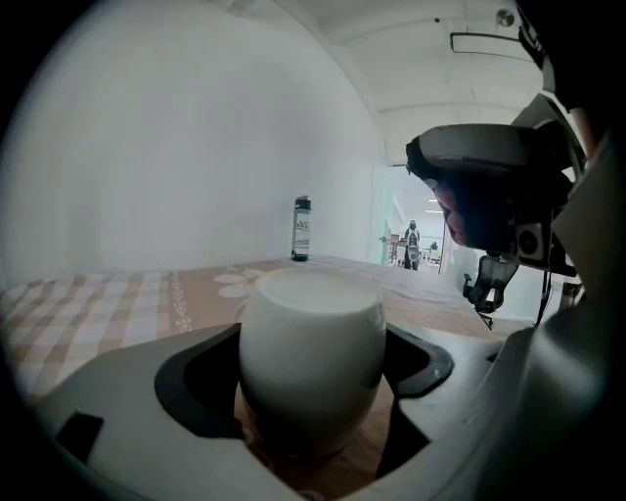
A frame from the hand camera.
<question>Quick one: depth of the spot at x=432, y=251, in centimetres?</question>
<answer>around 233.9 centimetres</answer>
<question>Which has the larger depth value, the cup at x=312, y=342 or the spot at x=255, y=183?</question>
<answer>the spot at x=255, y=183</answer>
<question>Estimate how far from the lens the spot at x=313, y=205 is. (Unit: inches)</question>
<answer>around 28.2 inches</answer>
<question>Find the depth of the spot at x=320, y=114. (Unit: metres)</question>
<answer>around 0.662 metres</answer>
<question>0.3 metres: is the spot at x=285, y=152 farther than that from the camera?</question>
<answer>yes</answer>
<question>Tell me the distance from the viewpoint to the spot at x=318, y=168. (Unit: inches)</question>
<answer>around 28.0 inches</answer>
